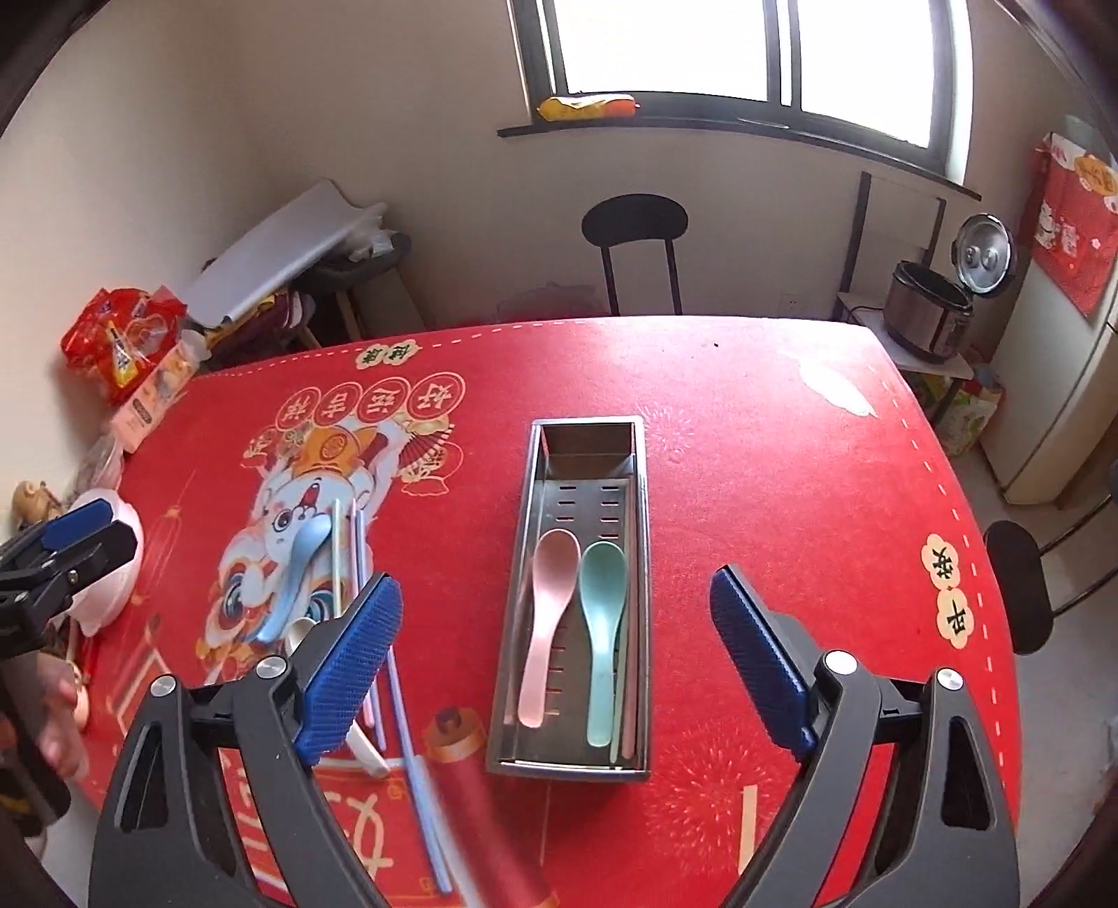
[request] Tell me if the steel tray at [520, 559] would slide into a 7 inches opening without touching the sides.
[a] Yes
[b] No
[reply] [a]
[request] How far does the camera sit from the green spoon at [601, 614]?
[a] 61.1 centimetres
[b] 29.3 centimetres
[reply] [b]
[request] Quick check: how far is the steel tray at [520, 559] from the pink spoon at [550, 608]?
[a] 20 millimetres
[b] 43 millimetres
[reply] [b]
